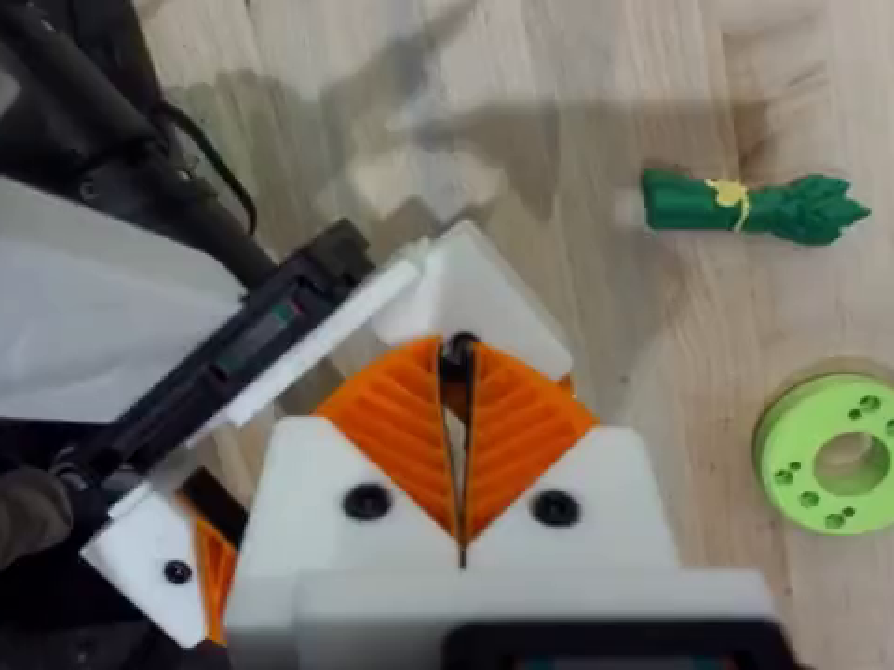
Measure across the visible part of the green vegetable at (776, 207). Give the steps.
Physical size ~ 10.2 cm
Edges: (644, 203), (871, 211)
Apparent size = sqrt((871 - 644)**2 + (211 - 203)**2) = 227 px
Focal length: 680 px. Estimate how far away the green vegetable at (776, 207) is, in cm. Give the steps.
Distance from the camera = focal length * physical size / apparent size = 680 * 10.2 / 227 = 30.6 cm
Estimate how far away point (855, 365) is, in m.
0.365
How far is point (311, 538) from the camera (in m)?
0.116
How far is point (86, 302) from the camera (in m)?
0.155
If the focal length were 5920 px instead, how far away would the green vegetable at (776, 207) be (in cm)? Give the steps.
Distance from the camera = focal length * physical size / apparent size = 5920 * 10.2 / 227 = 266.0 cm
